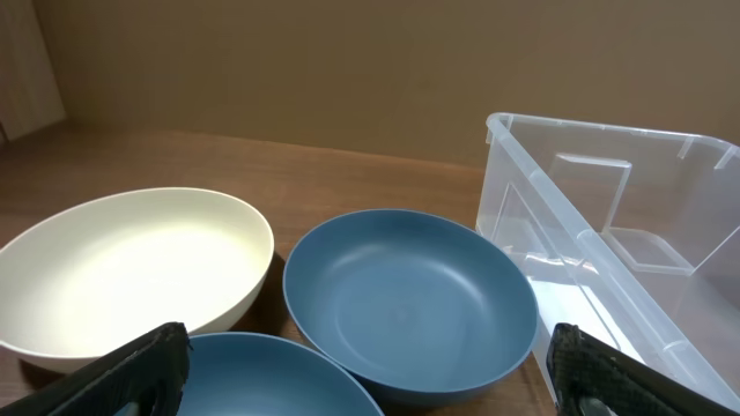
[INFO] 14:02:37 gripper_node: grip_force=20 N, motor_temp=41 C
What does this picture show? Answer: Two blue bowls, a cream bowl and a clear plastic container sit on a brown wooden surface, with two black gripper fingers at the bottom edge.
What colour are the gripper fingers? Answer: Black.
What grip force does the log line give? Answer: The log gives a grip force of 20 N.
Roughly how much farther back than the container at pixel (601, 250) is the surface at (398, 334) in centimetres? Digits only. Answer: 9.4
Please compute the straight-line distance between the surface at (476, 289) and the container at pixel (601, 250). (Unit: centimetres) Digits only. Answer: 14.6
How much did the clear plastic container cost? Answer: Can't tell from the photo.
